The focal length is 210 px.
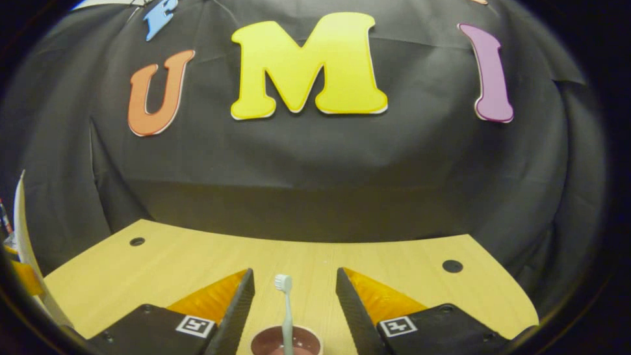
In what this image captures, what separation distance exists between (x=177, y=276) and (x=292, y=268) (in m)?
0.256

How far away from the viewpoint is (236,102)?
16.72 inches

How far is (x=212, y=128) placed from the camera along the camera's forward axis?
44.5cm

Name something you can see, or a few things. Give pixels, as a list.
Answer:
- cup (266, 349)
- toothbrush (288, 331)

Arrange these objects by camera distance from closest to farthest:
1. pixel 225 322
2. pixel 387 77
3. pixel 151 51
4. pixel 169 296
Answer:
pixel 225 322 → pixel 169 296 → pixel 387 77 → pixel 151 51

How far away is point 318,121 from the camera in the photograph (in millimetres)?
412

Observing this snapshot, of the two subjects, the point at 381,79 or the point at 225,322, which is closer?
the point at 225,322

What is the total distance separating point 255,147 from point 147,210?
0.490 metres

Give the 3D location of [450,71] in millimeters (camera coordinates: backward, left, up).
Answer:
(-330, -302, 264)

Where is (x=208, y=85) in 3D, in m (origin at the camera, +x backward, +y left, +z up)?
(-0.426, 0.261, 0.265)

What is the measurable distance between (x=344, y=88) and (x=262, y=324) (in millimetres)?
506

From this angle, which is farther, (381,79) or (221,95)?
(221,95)

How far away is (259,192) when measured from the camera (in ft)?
1.544

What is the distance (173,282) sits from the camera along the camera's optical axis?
30.3 cm

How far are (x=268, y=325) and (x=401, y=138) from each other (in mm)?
455

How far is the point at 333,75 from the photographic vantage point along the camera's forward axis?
0.382m

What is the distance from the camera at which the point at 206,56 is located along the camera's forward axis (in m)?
0.413

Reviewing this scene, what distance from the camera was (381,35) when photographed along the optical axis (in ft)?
1.124
